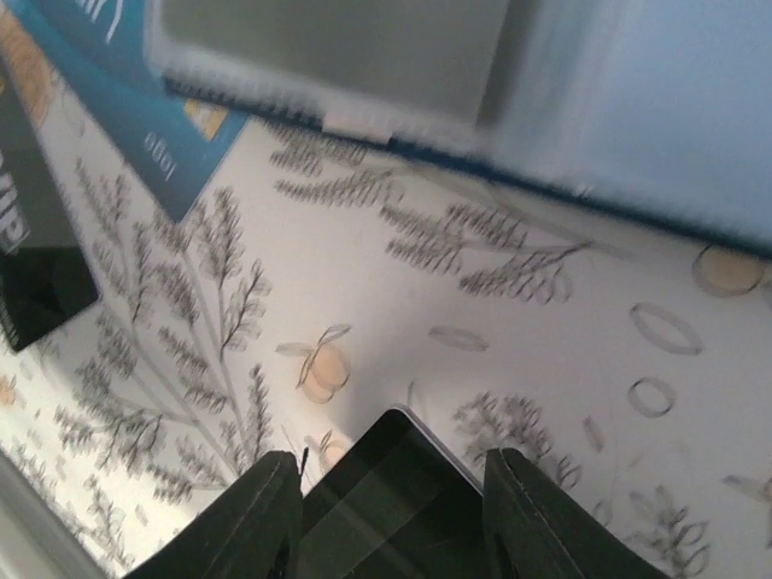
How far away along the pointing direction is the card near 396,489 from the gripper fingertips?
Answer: about 0.008 m
